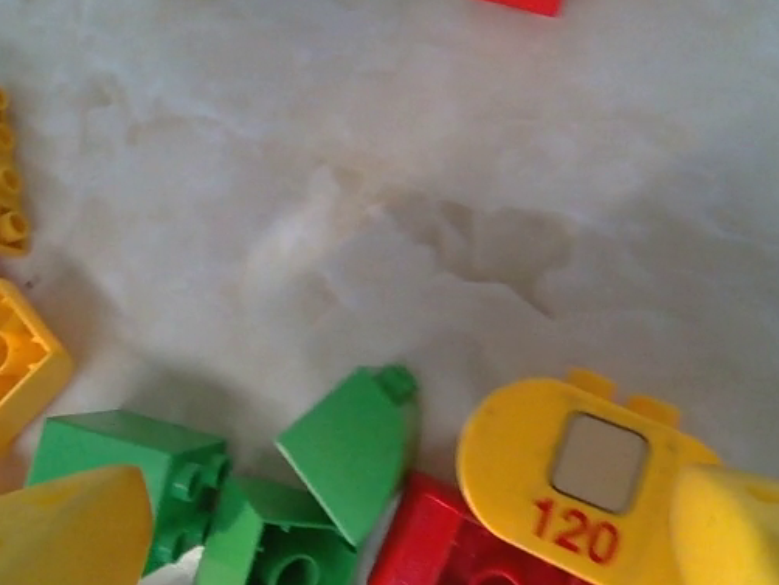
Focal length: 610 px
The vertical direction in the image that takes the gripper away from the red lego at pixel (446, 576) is up.
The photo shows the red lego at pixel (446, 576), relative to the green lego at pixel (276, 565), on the right.
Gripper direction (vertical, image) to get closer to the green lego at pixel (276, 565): down.
